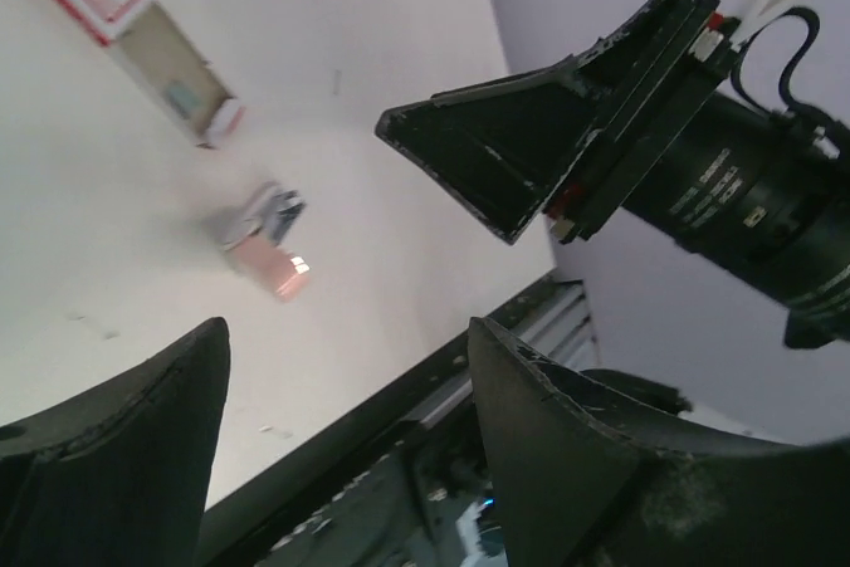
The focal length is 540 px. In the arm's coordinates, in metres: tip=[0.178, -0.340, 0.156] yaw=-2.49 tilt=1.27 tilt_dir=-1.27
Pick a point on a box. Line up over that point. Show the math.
Box: pixel (146, 33)
Where the gripper would land: (111, 357)
Offset right in the image ≈ -0.004 m
Offset up in the image ≈ 0.160 m
Image right, in the arm's axes = (cos(yaw), sin(yaw)) = (cos(-2.49), sin(-2.49)) = (-0.795, -0.606)
Image up, in the arm's axes = (-sin(yaw), cos(yaw)) = (0.606, -0.795)
Move = offset right × image right + offset up × image up = -0.004 × (-0.795, -0.606) + 0.160 × (0.606, -0.795) = (0.100, -0.125) m
Target = tip + move = (0.178, -0.340) + (0.100, -0.125) = (0.278, -0.465) m
Distance to move = √(0.100² + (-0.125)²) = 0.160 m
Already lined up (within 0.02 m)? 0.160 ≥ 0.02, so no
